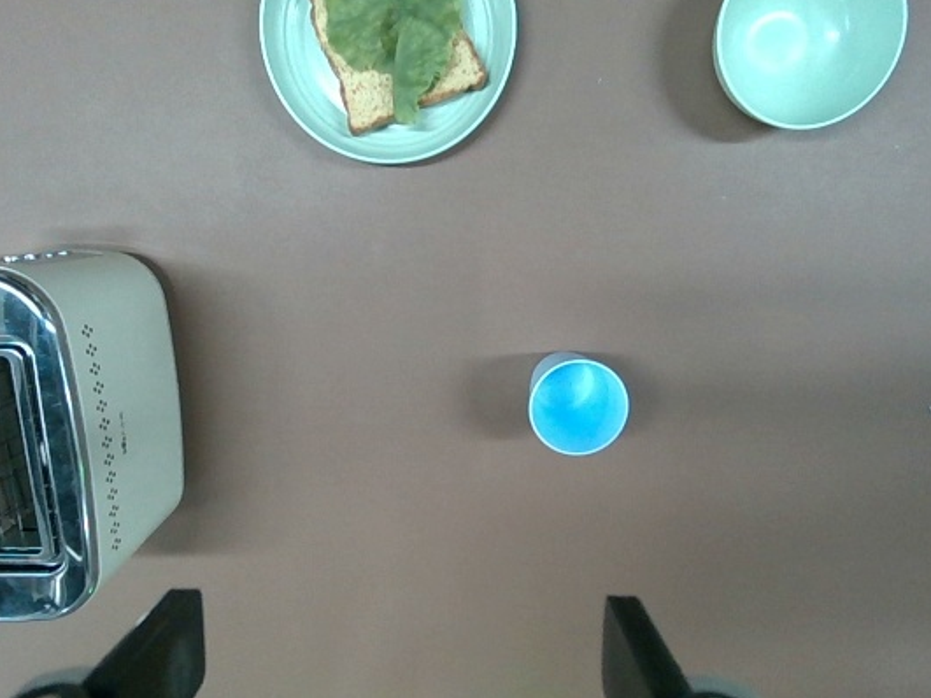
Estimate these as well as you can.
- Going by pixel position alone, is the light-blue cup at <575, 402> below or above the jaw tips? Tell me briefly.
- The light-blue cup at <575, 402> appears above the jaw tips in the photo.
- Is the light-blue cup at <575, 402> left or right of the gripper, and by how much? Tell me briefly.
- Just about 12.2 cm right.
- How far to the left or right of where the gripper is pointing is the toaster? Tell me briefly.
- Estimate: 24.8 cm left.
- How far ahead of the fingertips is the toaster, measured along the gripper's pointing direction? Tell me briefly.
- It's 27.1 cm.
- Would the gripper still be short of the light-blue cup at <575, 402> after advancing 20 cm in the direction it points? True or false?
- true
